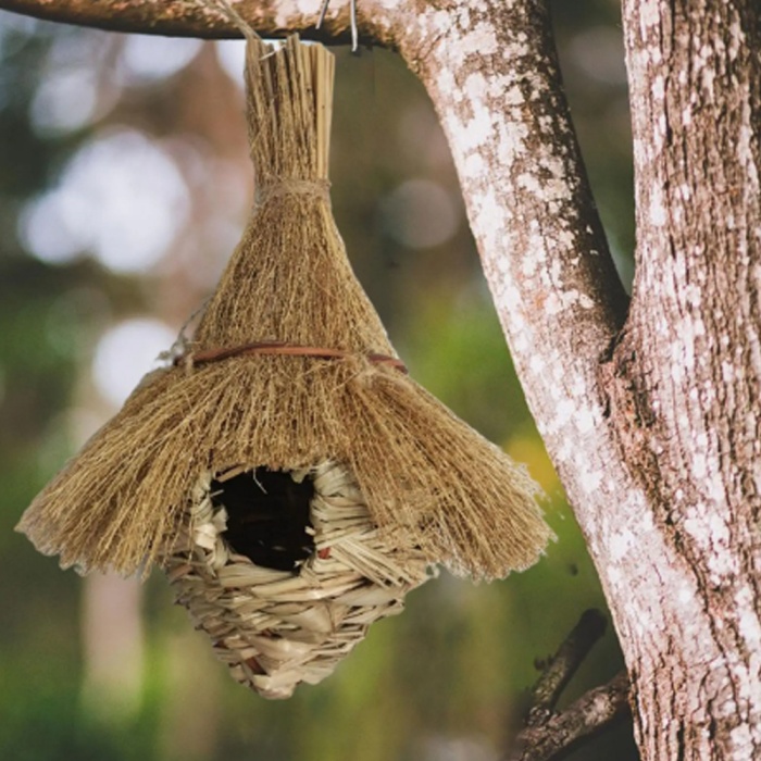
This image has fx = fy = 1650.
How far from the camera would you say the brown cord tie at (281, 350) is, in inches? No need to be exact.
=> Roughly 28 in
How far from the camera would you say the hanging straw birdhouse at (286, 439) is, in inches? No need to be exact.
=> Roughly 27 in
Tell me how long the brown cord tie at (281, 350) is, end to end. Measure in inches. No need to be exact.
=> Roughly 4 in
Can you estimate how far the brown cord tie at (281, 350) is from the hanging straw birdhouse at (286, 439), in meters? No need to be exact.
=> Roughly 0.05 m
